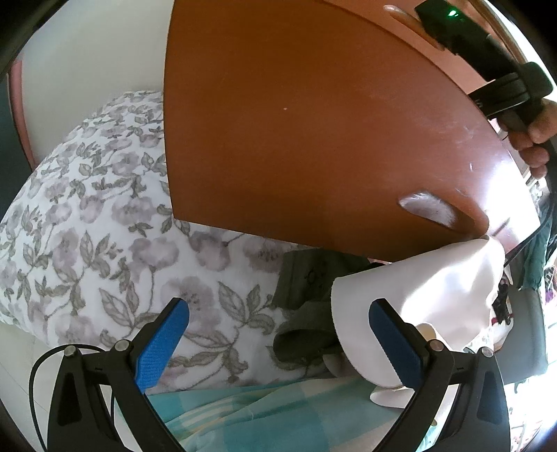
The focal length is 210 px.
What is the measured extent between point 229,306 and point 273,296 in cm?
5.6

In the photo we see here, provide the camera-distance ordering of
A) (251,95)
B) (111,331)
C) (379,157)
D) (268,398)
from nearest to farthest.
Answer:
(251,95) → (379,157) → (268,398) → (111,331)

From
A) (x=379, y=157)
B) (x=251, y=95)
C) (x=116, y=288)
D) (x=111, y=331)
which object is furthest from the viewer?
(x=116, y=288)

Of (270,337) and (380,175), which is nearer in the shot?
(380,175)

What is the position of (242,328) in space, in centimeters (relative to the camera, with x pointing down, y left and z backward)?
(10.2, 4.1, -22.6)

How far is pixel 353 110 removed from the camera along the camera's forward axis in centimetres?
7.5

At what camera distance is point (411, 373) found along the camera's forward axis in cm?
5.9

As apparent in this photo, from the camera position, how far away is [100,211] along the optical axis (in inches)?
9.46

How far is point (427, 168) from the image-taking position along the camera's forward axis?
0.093 meters

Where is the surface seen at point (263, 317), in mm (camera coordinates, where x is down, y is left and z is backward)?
(93, 17, -241)

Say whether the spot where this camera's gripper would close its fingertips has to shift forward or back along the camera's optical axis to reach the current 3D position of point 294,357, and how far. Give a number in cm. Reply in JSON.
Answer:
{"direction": "forward", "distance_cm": 7.5}

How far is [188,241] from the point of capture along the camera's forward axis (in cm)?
26.5

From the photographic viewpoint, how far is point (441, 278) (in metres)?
0.114

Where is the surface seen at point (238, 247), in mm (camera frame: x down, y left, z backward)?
(11, 52, -283)

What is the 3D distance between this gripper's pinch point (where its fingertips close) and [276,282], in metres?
0.142

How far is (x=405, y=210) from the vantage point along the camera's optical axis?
4.82 inches

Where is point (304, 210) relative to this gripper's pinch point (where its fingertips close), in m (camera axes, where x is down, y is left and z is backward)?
(-0.052, -0.017, 0.000)

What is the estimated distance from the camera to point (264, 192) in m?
0.120

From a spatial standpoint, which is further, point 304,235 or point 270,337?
point 270,337

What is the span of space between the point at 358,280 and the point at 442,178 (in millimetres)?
95

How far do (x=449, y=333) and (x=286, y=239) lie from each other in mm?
149

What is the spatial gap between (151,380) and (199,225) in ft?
0.791

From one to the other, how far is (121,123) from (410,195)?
1.930ft

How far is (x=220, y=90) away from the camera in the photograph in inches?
2.77

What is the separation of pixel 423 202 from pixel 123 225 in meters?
0.340

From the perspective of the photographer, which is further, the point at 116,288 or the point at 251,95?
the point at 116,288

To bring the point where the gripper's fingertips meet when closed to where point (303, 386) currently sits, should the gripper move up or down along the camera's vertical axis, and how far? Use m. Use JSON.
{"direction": "down", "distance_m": 0.084}
